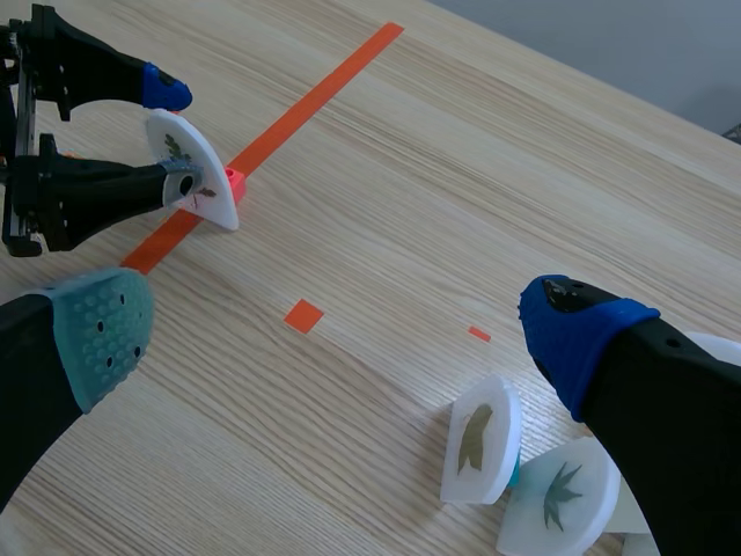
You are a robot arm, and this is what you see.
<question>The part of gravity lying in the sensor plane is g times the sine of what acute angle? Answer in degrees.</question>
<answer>about 28°</answer>
